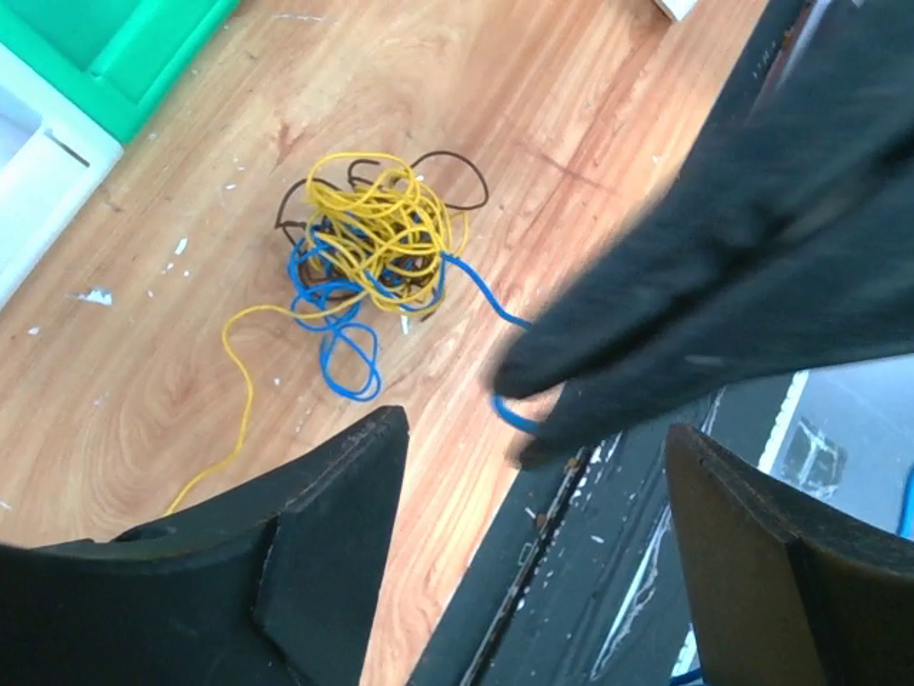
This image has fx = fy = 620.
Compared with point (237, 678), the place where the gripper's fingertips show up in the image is higher.
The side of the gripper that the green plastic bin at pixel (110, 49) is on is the left.
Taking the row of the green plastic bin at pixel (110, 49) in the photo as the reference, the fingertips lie below it.
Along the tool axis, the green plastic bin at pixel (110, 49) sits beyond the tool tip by 0.170m.
